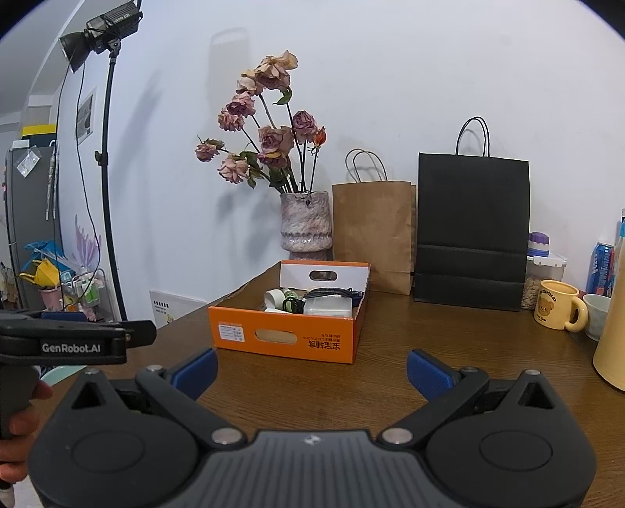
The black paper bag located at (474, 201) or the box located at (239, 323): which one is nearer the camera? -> the box
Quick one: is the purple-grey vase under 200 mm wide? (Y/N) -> Y
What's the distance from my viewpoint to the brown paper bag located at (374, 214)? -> 678 mm
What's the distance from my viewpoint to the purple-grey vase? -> 697 mm
